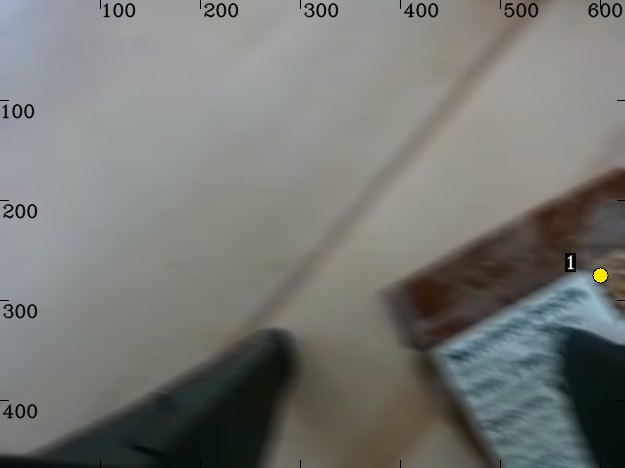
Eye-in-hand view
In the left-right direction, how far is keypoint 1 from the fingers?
3.5 cm right

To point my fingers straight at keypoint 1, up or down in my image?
up

